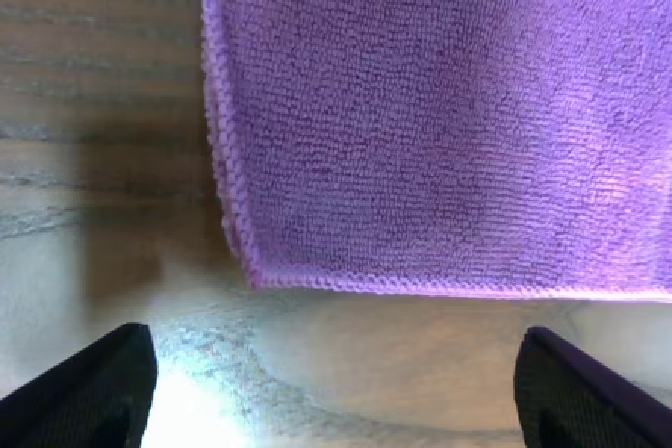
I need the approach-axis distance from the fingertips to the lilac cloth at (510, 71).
58 mm.
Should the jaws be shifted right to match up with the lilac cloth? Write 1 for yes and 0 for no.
1
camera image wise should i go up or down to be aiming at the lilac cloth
Up.
